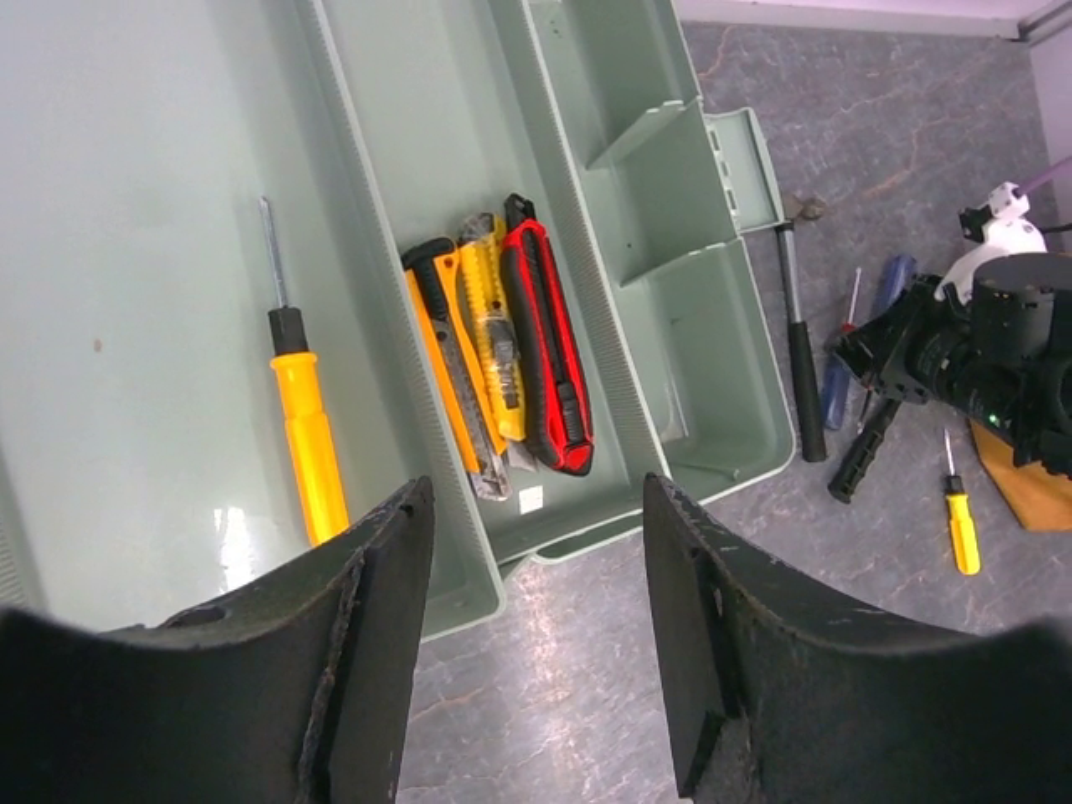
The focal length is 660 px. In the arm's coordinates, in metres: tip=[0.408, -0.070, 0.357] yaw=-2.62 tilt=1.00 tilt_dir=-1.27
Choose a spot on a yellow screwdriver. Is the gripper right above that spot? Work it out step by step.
Yellow screwdriver: pixel (309, 439)
Spot straight below the gripper: (444, 483)
Gap right in the picture ≈ -0.051 m
Gap up in the picture ≈ 0.017 m
Picture right, in the arm's axes = (cos(yaw), sin(yaw)) = (cos(-2.62), sin(-2.62)) = (-0.867, -0.498)
Picture up, in the arm's axes = (-sin(yaw), cos(yaw)) = (0.498, -0.867)
Move = gap right * picture right + gap up * picture up = -0.051 * (-0.867, -0.498) + 0.017 * (0.498, -0.867) = (0.053, 0.011) m
Goal = tip + move = (0.408, -0.070) + (0.053, 0.011) = (0.461, -0.059) m
Length of the move = sqrt(0.053^2 + 0.011^2) = 0.054 m
Lined up (within 0.02 m)? 0.054 >= 0.02, so no
